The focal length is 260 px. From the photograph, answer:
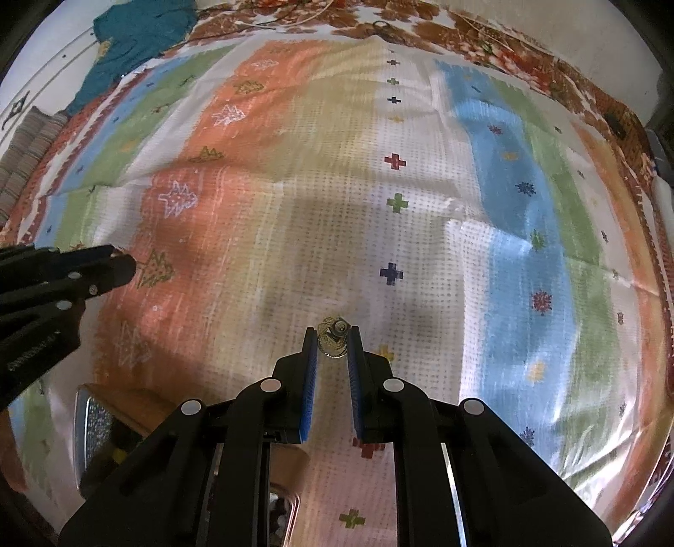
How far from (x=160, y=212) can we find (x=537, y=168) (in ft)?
1.365

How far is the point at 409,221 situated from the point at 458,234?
0.130 feet

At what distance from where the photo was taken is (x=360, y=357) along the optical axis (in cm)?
9.6

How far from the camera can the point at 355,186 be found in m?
0.197

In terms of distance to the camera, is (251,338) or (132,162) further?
(132,162)

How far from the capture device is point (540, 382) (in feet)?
0.492

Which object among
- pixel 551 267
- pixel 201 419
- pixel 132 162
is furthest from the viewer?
pixel 132 162

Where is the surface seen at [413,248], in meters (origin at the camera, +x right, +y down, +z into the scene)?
(0.057, -0.020, 0.184)

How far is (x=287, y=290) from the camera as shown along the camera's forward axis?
176 mm

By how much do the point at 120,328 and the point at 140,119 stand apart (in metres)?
0.319

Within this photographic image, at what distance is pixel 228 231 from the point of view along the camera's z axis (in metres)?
0.194

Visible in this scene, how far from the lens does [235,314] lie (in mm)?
170

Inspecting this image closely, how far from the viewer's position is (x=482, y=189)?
0.679 ft

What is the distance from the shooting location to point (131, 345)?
0.153 m

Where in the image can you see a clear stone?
[333, 343]

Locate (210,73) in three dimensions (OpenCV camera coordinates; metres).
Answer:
(-0.203, -0.326, 0.286)

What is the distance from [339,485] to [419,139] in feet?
0.982

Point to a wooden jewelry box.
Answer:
(122, 412)
